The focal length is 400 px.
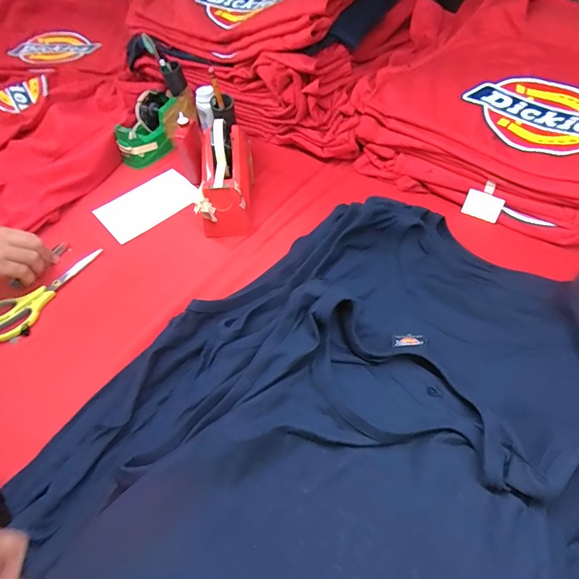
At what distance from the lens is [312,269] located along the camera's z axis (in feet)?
1.740

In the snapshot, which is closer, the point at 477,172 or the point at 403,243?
the point at 403,243

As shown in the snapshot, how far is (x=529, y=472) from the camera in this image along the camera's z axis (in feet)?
1.130

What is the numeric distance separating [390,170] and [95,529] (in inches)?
25.13

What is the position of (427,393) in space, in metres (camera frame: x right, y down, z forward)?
(0.153, 0.115, 0.440)

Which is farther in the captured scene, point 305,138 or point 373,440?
point 305,138

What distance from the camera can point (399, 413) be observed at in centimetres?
42.2

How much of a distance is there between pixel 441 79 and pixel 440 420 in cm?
51.8

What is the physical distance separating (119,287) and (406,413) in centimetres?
44.5

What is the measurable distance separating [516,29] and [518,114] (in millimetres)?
172

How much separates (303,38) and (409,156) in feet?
0.802

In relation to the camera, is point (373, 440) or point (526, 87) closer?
point (373, 440)

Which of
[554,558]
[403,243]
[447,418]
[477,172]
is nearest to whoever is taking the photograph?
[554,558]

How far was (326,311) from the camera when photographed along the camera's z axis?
1.411 feet

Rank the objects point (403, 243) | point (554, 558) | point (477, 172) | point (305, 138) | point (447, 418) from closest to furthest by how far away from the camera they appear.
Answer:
point (554, 558) → point (447, 418) → point (403, 243) → point (477, 172) → point (305, 138)

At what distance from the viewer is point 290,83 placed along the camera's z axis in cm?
66.9

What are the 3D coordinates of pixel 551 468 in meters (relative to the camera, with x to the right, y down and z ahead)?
(0.226, 0.155, 0.341)

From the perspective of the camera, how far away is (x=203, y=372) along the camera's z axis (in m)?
0.453

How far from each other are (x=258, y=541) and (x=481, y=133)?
1.998 ft

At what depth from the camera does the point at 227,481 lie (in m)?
0.377

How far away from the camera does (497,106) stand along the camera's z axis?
60.6 centimetres

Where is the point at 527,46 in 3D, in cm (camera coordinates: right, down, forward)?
(38.2, -39.1, 63.6)

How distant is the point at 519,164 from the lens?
0.580m
